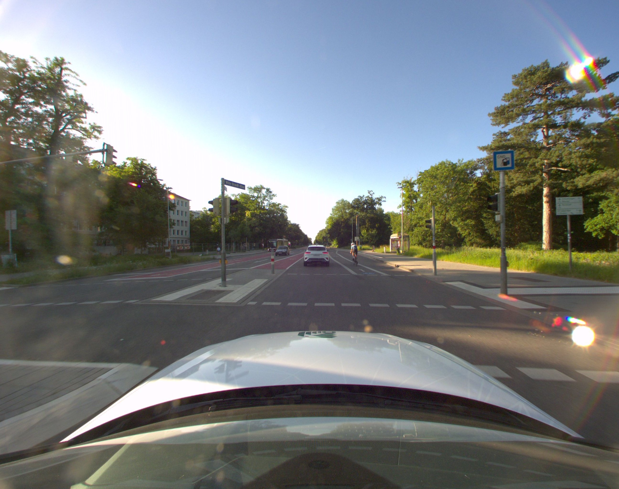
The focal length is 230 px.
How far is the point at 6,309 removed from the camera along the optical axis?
642 cm

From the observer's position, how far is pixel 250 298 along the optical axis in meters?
6.67

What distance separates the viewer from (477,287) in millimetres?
8166

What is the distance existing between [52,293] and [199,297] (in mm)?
6817

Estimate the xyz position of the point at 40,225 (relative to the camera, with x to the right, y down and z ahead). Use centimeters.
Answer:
(-2173, -141, 1839)

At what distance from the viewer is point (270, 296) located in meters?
6.91

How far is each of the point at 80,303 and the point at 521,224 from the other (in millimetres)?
53777

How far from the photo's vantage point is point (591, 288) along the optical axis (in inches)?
290

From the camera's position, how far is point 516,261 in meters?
12.8

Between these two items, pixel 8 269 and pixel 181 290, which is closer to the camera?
pixel 181 290

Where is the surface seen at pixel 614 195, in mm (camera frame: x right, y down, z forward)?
(36942, -5788, 28432)

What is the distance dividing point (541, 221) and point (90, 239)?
59.4 m

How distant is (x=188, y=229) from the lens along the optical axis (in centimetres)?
7943

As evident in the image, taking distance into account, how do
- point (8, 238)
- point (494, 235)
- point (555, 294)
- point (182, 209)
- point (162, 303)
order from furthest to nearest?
point (182, 209)
point (494, 235)
point (8, 238)
point (555, 294)
point (162, 303)

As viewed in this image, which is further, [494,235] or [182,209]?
[182,209]

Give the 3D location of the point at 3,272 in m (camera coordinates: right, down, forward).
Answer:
(-19.55, 1.82, 14.61)

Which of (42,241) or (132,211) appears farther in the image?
(132,211)

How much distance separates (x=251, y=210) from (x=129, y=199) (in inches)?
1858

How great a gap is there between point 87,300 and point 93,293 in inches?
66.7

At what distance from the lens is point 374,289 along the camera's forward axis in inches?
304

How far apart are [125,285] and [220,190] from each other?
19.4ft

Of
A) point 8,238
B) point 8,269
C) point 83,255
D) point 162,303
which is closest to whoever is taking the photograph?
point 162,303

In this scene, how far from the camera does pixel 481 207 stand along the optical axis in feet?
177
